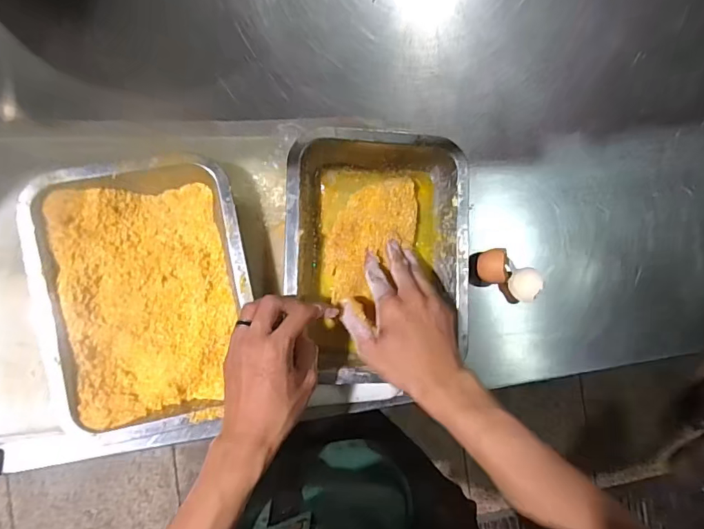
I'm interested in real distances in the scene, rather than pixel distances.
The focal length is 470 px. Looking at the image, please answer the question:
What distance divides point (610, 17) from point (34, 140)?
70.4 centimetres

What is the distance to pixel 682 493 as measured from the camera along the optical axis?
144.9cm

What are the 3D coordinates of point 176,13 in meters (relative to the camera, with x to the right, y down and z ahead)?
(-0.199, -0.285, 0.560)

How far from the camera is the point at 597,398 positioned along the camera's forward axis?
56.42 inches

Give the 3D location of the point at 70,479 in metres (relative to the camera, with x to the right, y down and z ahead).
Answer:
(-0.739, 0.569, 1.260)

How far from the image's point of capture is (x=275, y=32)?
0.56 metres

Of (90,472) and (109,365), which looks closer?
(109,365)

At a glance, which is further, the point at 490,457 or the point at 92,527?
the point at 92,527

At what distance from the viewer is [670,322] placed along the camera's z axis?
1.958ft

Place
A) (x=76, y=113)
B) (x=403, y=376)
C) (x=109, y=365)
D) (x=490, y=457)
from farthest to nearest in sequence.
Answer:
(x=76, y=113) > (x=109, y=365) > (x=403, y=376) > (x=490, y=457)

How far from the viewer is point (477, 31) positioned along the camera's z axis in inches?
22.88

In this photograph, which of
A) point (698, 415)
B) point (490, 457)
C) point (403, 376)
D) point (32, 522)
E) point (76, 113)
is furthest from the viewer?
point (698, 415)

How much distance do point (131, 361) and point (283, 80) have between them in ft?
1.15

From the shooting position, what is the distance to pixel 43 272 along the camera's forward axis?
0.46 meters

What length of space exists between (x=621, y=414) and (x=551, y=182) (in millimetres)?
1203

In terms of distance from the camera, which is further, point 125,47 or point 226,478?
point 125,47

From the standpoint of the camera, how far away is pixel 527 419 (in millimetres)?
1380

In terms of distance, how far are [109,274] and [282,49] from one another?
316 millimetres

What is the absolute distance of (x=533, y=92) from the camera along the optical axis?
58.6cm

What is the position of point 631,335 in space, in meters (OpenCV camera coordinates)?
(0.353, 0.090, 0.575)

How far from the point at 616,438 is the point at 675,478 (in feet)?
0.82

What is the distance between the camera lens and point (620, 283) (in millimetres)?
576

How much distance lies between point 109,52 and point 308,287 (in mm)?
352
